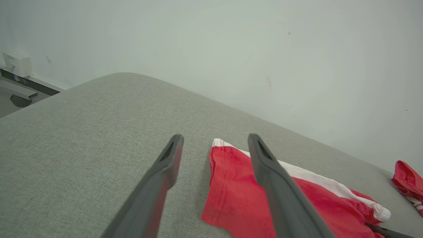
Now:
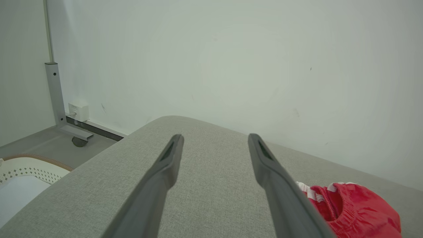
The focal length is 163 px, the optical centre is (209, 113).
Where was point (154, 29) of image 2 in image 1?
out of view
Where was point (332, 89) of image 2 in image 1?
[306, 60]
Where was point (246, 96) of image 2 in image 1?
[217, 59]
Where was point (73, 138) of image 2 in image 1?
[12, 96]
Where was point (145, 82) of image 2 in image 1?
[99, 31]
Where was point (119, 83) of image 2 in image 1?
[66, 30]
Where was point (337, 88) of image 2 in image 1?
[310, 59]
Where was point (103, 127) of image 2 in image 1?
[51, 85]
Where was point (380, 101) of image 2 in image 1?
[348, 76]
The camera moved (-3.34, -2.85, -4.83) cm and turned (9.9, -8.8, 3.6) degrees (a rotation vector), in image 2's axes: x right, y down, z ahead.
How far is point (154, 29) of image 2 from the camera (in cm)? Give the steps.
Same point in image 1: out of view, so can't triangulate
Depth by eye ≈ 63.2 cm
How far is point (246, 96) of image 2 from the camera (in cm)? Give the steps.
Same point in image 1: (217, 59)
Lens distortion: small
With the camera's turn undone = (217, 59) rotated by (-9.9, 8.8, -3.6) degrees = (239, 87)
Disparity in y = 87 - 96 = -9 px, too small to triangulate
Depth by eye ≈ 63.9 cm
